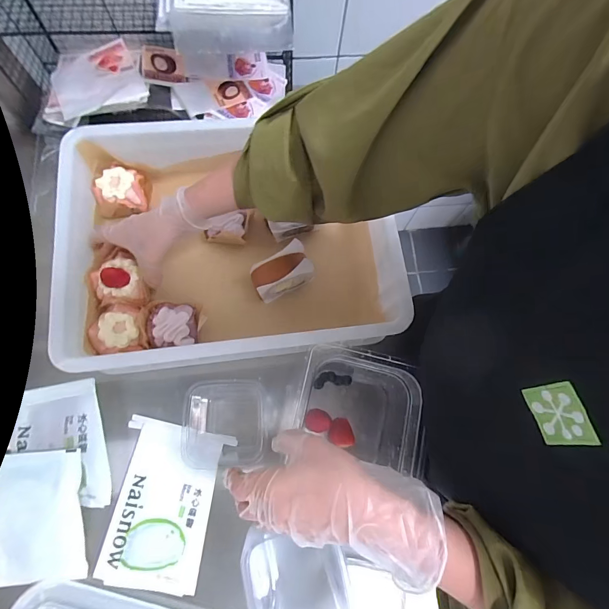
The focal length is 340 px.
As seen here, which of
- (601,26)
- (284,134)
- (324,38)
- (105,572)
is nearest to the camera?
(601,26)

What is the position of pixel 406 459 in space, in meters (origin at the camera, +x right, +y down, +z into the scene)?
(0.121, 0.184, 0.405)

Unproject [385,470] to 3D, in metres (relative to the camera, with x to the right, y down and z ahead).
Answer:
(0.061, 0.126, 0.259)

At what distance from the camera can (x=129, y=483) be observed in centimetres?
43.8

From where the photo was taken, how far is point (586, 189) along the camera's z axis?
0.173 metres

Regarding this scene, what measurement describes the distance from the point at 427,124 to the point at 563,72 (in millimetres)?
81

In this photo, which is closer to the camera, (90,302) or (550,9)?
(550,9)

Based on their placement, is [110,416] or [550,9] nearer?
[550,9]

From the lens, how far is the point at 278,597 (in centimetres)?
37.5

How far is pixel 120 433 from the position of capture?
1.473 ft

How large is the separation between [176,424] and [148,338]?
12.2 cm

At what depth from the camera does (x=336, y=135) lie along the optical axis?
284mm

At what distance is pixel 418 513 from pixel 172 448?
0.340 meters

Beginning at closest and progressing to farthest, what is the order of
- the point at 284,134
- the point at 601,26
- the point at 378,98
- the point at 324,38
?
1. the point at 601,26
2. the point at 378,98
3. the point at 284,134
4. the point at 324,38

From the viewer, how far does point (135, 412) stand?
1.507 feet

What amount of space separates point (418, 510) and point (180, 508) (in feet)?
1.097

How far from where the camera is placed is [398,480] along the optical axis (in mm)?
253

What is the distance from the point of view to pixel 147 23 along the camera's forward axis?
594 mm

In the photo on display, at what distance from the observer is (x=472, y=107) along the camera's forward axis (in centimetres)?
21.4

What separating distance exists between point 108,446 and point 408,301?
0.425m

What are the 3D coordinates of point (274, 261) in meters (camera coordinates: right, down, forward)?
(-0.040, -0.057, 0.456)

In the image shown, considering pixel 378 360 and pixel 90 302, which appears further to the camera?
pixel 90 302

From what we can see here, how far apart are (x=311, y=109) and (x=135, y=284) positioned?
12.50 inches
